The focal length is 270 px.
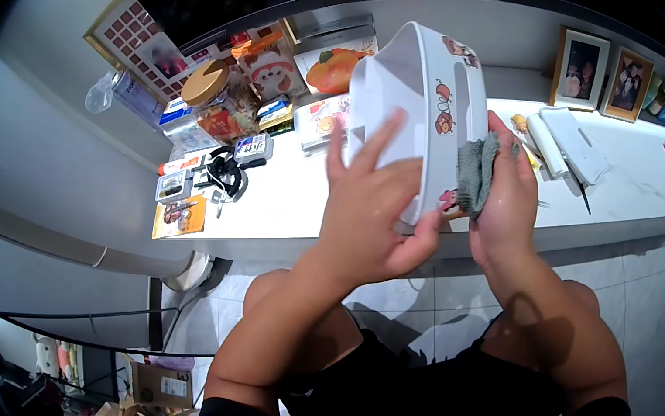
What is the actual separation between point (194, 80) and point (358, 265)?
490mm

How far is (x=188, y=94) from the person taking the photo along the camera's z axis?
1.461ft

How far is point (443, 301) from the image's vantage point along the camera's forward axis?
71.4 cm

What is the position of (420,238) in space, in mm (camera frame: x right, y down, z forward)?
(75, 26, 219)

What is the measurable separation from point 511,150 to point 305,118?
1.285 ft

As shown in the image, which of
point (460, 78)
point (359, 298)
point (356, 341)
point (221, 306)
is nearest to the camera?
point (460, 78)

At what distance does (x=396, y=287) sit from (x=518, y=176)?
63.3 cm

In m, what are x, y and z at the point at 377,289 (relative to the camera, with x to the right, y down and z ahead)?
(0.135, 0.254, 0.796)

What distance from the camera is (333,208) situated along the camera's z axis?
25.8 cm

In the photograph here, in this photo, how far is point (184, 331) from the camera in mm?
891

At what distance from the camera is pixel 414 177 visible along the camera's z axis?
0.21 meters

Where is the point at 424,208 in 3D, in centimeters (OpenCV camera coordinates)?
(7.9, 0.0, 22.1)

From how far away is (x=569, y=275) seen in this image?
23.26 inches

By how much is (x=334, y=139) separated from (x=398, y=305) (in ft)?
2.10

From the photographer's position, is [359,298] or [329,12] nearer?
[329,12]

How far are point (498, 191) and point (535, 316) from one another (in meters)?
0.14

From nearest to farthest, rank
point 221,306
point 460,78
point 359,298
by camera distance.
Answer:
point 460,78, point 359,298, point 221,306

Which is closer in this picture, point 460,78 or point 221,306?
point 460,78

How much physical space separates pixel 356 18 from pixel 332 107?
19.1 cm

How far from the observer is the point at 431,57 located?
201 millimetres

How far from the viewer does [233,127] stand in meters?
0.53

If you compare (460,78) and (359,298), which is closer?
(460,78)

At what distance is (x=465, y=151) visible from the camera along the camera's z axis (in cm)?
22.7
